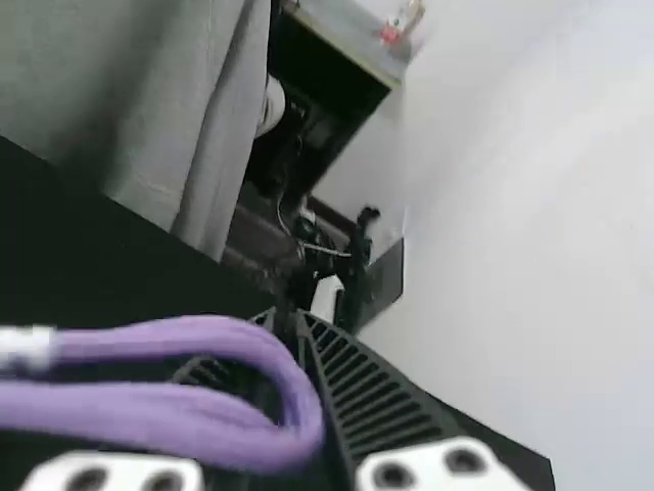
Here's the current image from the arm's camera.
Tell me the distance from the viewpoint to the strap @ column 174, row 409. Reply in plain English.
Estimated at 3.5 in.
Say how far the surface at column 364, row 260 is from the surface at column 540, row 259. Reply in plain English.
About 30.4 in, straight-line.
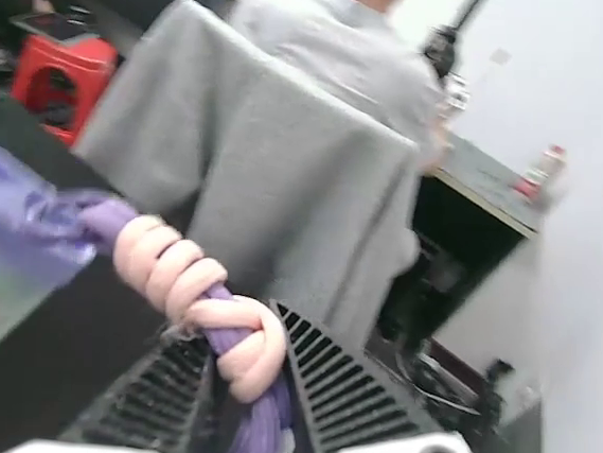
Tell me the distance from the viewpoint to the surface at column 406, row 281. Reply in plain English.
Estimated at 71.3 in.
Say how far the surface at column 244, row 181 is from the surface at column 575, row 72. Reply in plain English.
About 54.6 in, straight-line.
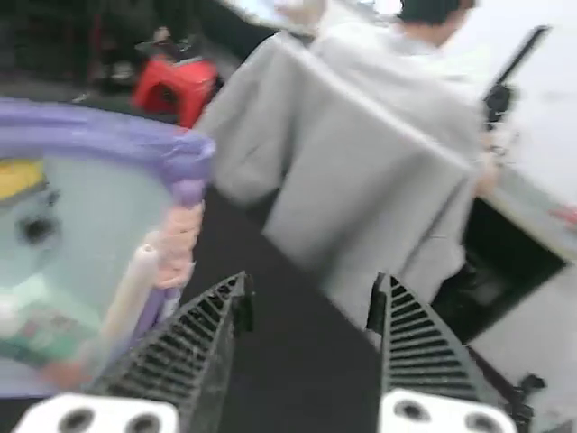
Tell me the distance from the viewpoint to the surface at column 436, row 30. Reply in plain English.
Estimated at 37.2 in.
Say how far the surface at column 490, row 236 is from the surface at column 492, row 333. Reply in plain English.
About 17.9 in, straight-line.
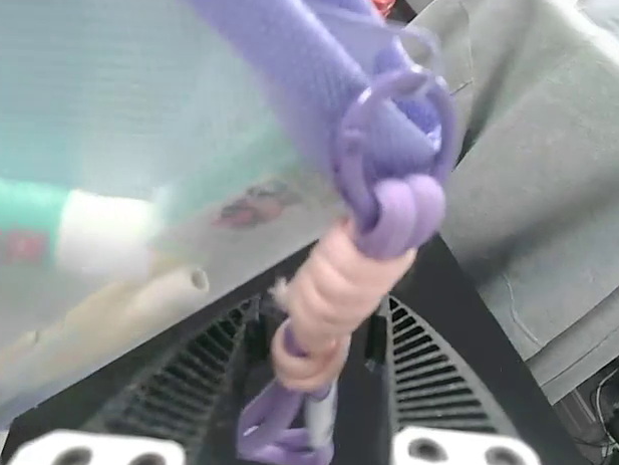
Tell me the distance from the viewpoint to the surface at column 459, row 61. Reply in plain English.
Estimated at 27.7 in.
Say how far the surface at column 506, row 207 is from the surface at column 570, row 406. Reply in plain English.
About 45.0 in, straight-line.
